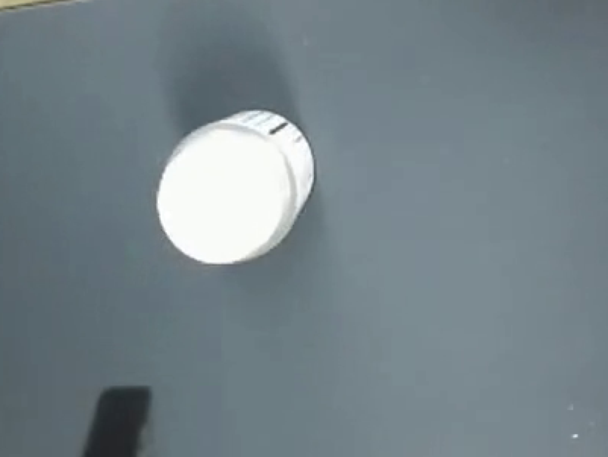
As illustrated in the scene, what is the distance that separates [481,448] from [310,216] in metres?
0.13

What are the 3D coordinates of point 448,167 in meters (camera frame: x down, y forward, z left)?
(-0.025, 0.478, -0.061)

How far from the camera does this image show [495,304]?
0.48 meters

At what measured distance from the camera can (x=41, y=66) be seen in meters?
0.49

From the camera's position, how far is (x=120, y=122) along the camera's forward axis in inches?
19.15

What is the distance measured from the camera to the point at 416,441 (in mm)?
498

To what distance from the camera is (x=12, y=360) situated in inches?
20.01

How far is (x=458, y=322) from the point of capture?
1.600 feet

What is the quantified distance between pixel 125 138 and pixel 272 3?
86 mm

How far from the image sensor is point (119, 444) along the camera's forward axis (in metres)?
0.13

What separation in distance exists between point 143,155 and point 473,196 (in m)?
0.14

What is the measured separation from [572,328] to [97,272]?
210mm

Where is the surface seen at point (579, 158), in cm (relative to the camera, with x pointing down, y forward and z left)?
(-2.8, 47.3, -11.4)

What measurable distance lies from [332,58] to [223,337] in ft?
0.43

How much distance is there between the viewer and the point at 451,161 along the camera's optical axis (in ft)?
1.57

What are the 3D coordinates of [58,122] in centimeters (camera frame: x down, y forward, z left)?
(-4.6, 48.9, 10.8)

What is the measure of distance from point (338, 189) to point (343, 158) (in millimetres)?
13

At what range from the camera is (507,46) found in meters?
0.47
